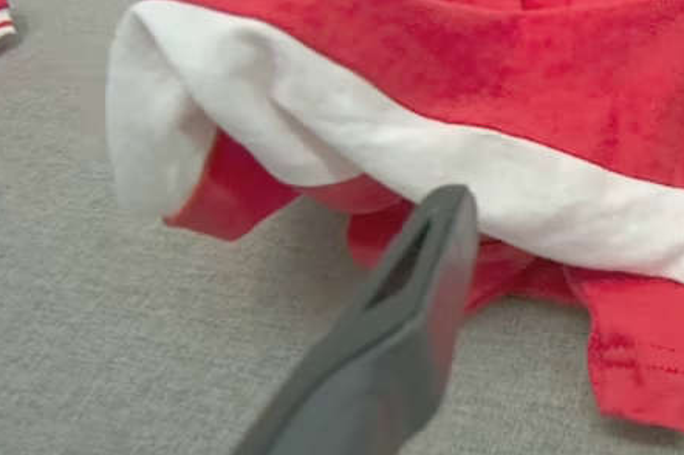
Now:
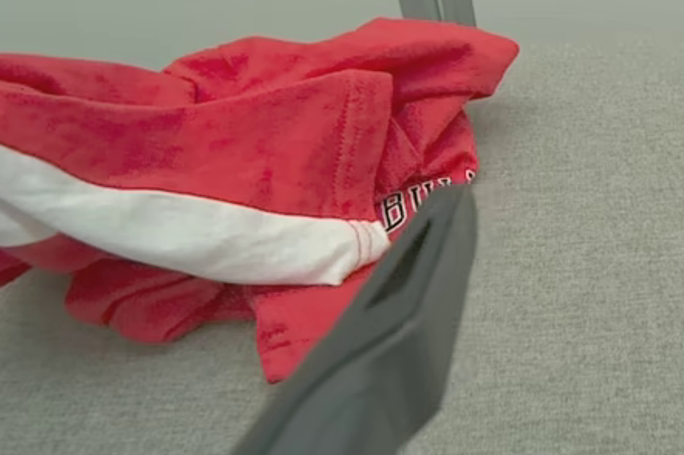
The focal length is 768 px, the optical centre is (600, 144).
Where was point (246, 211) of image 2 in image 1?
[589, 168]
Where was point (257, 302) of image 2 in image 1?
[589, 293]
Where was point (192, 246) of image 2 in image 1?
[525, 212]
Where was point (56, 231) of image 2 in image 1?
[363, 172]
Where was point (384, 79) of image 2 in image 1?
out of view
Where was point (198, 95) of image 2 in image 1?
out of view
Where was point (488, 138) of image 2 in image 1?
out of view
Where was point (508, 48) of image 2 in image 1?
out of view
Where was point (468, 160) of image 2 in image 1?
out of view
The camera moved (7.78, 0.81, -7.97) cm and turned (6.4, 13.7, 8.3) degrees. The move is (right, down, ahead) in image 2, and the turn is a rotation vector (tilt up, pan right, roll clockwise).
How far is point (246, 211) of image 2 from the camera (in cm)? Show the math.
Match in image 1: (589, 168)
Lens distortion: small
Without the rotation = (589, 168) rotated by (-6.4, -13.7, -8.3) degrees = (411, 272)
Disparity in x = 411 - 246 = 165 px
Pixels from centre = 411 - 600 = -189 px
Depth = (focal length * move right - pixels from centre * move ahead) / disparity = (768 * 7.78 - (-189) * (-7.97)) / 165 = (5975.04 - 1506.33) / 165 = 4468.71 / 165 = 27.1 cm
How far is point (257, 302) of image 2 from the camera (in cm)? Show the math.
Match in image 1: (589, 293)
Lens distortion: small
Without the rotation = (589, 293) rotated by (-6.4, -13.7, -8.3) degrees = (428, 404)
Disparity in x = 428 - 257 = 171 px
Pixels from centre = 428 - 600 = -172 px
Depth = (focal length * move right - pixels from centre * move ahead) / disparity = (768 * 7.78 - (-172) * (-7.97)) / 171 = (5975.04 - 1370.84) / 171 = 4604.2 / 171 = 26.9 cm
